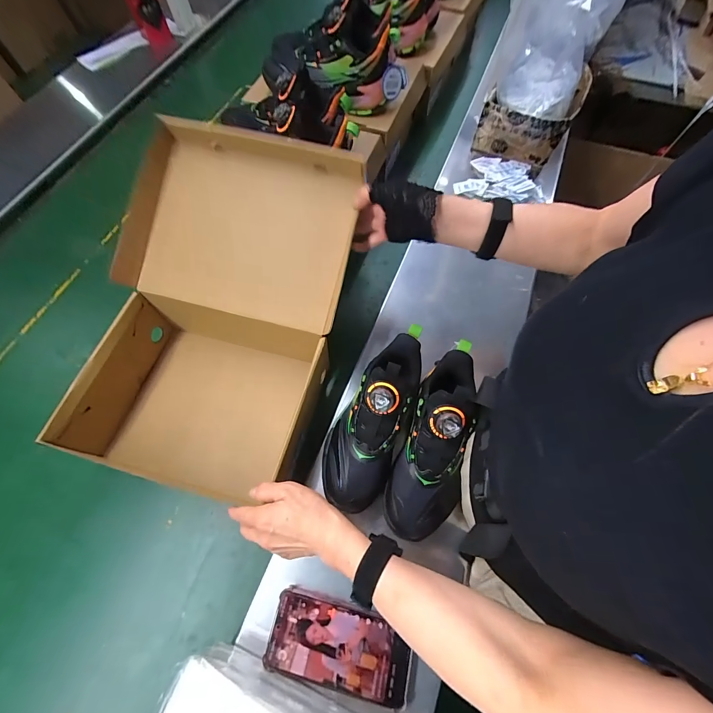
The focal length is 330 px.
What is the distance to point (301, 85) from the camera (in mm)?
501

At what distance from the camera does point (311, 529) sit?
333 mm

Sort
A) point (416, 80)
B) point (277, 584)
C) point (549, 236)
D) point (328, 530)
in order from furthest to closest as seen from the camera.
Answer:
point (416, 80)
point (277, 584)
point (549, 236)
point (328, 530)

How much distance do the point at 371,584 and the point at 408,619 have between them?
0.048 meters

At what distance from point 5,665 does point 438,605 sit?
1.862ft

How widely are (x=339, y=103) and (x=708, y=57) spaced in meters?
1.043

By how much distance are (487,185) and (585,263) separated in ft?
1.284

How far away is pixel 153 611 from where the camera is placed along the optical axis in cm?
43.9

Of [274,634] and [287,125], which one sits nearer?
[274,634]

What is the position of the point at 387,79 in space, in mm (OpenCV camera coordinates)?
(56, -496, 597)

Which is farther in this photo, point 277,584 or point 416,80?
point 416,80

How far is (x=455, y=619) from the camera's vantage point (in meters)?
0.255

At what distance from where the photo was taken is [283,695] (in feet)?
1.144

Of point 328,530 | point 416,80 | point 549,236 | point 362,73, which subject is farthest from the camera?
point 416,80

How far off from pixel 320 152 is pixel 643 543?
0.513 meters

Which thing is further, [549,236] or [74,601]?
[74,601]

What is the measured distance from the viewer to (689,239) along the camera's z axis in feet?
0.618

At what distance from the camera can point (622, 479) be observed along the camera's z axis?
6.52 inches

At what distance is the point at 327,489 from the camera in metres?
0.430

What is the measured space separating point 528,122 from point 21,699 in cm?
116.1

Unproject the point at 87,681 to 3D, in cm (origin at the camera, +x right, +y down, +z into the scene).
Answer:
(-33.2, 40.1, 41.3)

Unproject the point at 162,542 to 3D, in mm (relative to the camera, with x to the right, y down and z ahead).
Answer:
(-275, 264, 474)

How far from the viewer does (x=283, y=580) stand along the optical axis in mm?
479
